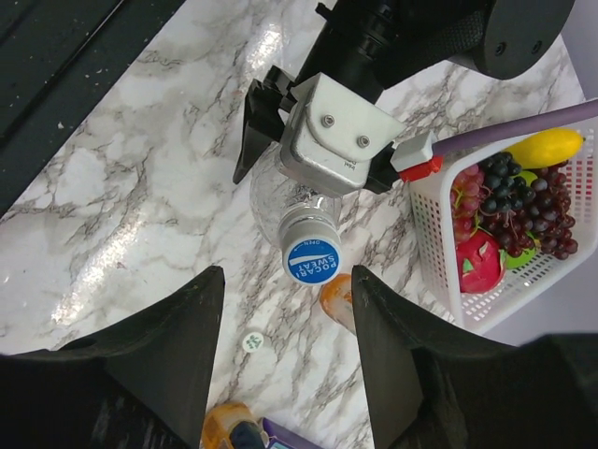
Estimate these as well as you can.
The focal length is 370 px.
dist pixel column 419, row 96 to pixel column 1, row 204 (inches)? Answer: around 19.6 in
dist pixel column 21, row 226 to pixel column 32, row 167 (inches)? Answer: around 2.2 in
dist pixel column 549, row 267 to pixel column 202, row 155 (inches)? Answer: around 22.5 in
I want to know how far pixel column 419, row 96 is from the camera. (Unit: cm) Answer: around 50.8 cm
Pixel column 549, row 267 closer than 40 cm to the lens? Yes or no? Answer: no
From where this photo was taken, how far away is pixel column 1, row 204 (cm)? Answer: around 32.6 cm
